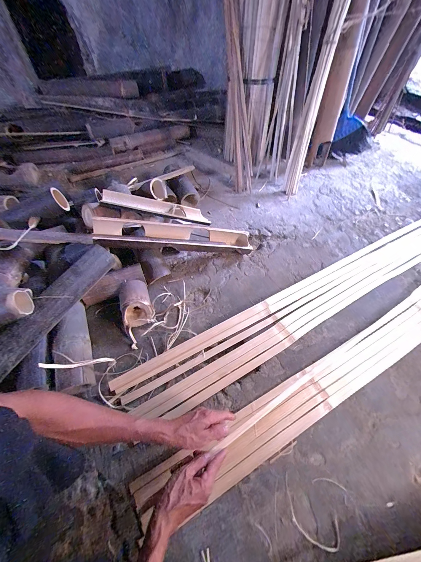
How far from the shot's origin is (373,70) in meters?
1.220

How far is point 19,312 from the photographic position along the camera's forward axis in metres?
0.456

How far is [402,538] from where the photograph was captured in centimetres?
43.5

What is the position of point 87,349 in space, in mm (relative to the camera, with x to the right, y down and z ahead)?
(-299, 167, 545)

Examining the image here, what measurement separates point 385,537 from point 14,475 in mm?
727

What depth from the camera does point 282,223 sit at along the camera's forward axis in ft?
3.003

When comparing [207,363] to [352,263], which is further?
[352,263]

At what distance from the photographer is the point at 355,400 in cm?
57.0

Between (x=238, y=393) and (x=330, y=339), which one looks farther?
(x=330, y=339)

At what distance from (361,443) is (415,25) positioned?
6.182ft

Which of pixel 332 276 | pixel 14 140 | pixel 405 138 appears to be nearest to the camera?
pixel 332 276

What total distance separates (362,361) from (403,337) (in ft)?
0.562

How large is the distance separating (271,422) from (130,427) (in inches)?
12.84

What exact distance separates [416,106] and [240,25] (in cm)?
165.1

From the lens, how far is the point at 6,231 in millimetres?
580

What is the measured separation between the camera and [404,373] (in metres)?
0.612

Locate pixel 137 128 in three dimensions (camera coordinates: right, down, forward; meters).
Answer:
(-0.363, -0.755, 1.119)

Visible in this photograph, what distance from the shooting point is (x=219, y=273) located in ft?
2.509

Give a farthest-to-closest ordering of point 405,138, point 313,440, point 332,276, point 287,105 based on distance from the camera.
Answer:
point 405,138, point 287,105, point 332,276, point 313,440

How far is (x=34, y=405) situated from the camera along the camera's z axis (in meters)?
0.344

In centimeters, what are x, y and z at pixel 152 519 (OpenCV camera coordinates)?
(-8.9, 36.9, 34.8)

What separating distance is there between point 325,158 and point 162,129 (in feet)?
2.771

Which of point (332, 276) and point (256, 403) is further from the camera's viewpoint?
point (332, 276)
